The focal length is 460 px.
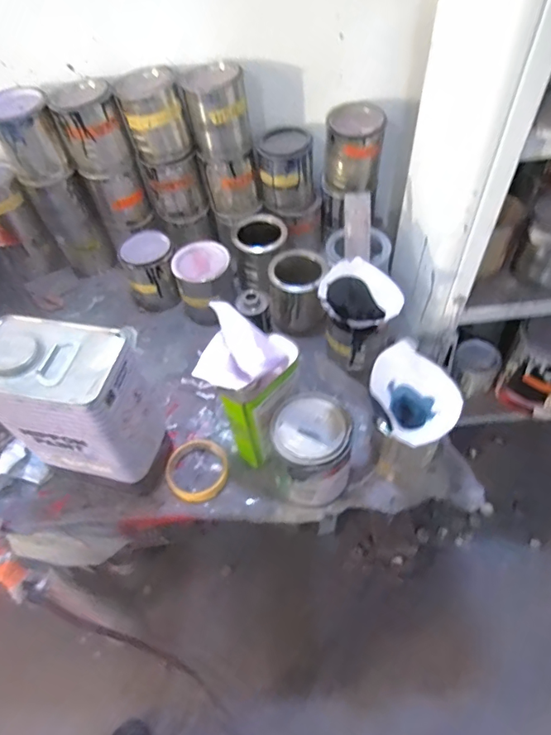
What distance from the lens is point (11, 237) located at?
87.3cm

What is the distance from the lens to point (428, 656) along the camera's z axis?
1236mm

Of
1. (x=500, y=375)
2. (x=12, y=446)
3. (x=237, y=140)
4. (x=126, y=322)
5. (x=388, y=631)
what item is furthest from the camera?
(x=388, y=631)

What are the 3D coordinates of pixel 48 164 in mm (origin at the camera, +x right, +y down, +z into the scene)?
(-379, -339, 768)

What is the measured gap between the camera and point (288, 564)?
129.5 centimetres

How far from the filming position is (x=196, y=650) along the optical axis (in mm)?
1210

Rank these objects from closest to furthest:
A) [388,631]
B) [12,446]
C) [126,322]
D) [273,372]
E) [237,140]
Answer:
[273,372] → [12,446] → [237,140] → [126,322] → [388,631]

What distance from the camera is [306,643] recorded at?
1218mm

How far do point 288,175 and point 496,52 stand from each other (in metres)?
0.389

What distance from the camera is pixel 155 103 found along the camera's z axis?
715 mm

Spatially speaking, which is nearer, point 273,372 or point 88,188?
point 273,372

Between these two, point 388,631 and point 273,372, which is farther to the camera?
point 388,631

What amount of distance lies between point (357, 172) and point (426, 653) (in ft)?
3.991

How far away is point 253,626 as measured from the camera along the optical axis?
1.236 meters

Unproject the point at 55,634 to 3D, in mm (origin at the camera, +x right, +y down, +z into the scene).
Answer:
(-611, 739, 1277)

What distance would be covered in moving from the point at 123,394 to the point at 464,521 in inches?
47.89

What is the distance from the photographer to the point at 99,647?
122.8 centimetres

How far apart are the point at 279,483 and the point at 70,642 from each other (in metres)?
1.026

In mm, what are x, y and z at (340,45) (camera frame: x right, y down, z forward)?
(107, -531, 760)

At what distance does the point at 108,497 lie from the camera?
654 mm

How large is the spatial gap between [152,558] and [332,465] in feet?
3.210

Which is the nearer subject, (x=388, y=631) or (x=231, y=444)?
(x=231, y=444)

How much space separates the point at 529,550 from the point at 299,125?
124.3 centimetres
